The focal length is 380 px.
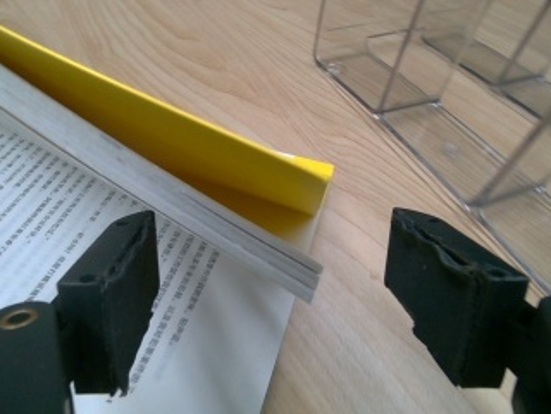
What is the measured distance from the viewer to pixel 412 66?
288mm

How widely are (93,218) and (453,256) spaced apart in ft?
0.513

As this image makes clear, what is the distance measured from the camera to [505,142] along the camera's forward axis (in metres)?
0.237

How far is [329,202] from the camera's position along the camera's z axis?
195mm

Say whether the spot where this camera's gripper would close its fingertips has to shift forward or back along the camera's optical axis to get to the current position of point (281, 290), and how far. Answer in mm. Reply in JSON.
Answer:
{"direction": "forward", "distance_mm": 47}

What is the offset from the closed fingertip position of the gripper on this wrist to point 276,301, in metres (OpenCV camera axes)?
(0.001, 0.033, 0.044)

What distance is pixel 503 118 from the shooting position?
0.832 ft

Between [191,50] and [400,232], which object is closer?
[400,232]

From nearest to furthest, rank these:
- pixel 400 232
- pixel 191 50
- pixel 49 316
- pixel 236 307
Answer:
pixel 49 316 < pixel 400 232 < pixel 236 307 < pixel 191 50

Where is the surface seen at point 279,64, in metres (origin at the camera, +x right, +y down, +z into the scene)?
(0.003, -0.105, 0.278)

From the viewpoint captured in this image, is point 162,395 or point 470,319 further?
point 162,395

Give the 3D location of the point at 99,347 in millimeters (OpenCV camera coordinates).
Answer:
(-32, 25, 64)

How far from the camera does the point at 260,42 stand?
0.298 m

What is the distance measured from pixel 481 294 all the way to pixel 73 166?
0.195 metres

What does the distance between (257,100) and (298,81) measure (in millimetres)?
38

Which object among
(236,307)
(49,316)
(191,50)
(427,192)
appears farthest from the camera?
(191,50)

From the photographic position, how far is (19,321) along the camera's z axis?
60mm

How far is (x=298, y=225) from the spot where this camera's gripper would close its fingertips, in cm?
7.0

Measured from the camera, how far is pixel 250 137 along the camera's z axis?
22.2 cm

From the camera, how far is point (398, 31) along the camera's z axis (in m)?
0.324

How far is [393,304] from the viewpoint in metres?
0.161

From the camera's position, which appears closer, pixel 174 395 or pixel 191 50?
pixel 174 395

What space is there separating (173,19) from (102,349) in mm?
318

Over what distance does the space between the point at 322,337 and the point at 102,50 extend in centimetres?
26.1

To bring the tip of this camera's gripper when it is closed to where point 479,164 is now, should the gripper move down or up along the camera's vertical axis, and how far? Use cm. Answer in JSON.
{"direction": "up", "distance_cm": 3.0}

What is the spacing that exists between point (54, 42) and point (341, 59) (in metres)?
0.225

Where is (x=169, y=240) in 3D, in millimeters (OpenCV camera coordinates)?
(-49, 16, 170)
